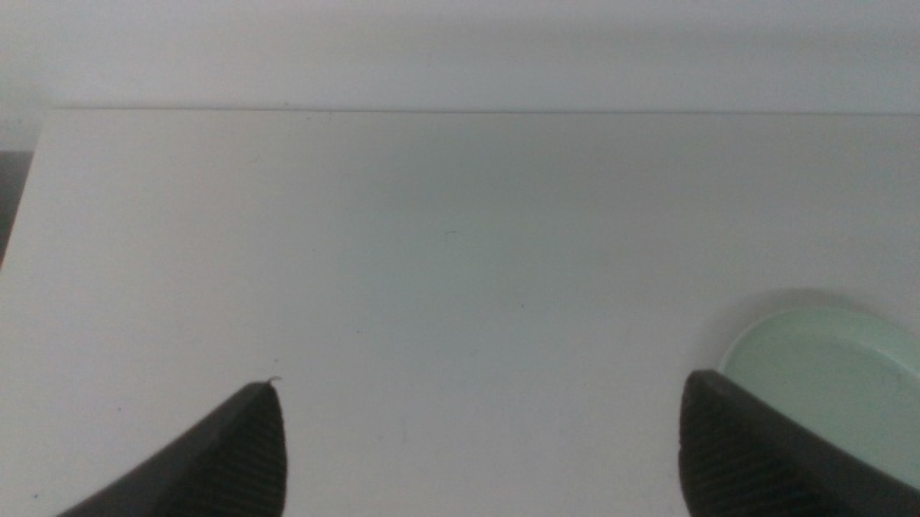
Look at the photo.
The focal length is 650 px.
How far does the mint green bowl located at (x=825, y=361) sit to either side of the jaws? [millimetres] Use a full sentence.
The horizontal offset in the image from the tool tip to the mint green bowl located at (x=825, y=361) is 256 millimetres right.
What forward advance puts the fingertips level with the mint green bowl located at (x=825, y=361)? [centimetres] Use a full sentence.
The mint green bowl located at (x=825, y=361) lies ahead of the gripper tips, along the gripper axis, by 30.6 centimetres.
